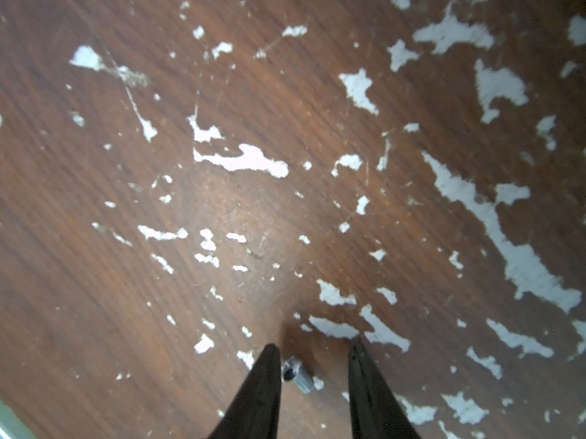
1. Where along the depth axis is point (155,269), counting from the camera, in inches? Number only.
4.3
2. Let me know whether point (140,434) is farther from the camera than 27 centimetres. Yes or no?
No.
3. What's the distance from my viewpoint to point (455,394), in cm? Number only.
9.3
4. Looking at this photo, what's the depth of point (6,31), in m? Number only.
0.101
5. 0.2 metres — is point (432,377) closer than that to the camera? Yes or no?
Yes.
